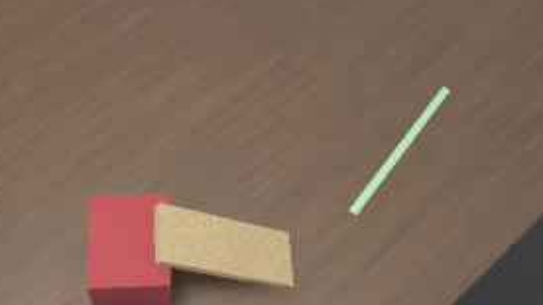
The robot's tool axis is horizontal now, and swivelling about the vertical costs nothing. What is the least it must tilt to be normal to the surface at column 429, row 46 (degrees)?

90

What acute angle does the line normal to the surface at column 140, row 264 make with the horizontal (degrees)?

90

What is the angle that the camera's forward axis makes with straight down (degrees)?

28

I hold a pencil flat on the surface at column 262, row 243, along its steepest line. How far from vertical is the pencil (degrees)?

57

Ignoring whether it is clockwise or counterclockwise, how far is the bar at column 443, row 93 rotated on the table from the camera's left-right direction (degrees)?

54

